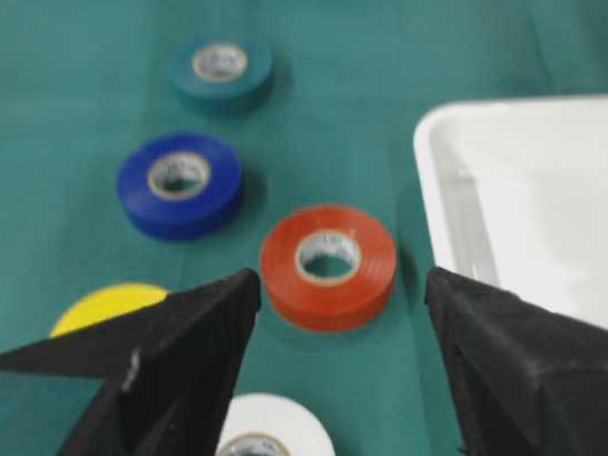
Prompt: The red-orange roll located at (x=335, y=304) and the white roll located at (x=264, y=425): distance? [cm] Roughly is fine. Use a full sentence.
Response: A straight line from the red-orange roll located at (x=335, y=304) to the white roll located at (x=264, y=425) would be 7 cm long.

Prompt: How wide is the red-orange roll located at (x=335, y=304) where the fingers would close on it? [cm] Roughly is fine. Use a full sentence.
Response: In reality, the red-orange roll located at (x=335, y=304) is 7 cm wide.

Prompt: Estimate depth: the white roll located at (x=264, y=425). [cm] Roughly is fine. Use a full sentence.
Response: From the lens, the white roll located at (x=264, y=425) is about 34 cm away.

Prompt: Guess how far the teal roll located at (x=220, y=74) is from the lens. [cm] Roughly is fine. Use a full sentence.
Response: From the lens, the teal roll located at (x=220, y=74) is about 50 cm away.

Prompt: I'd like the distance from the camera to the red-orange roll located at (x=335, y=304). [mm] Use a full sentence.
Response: The camera is separated from the red-orange roll located at (x=335, y=304) by 376 mm.

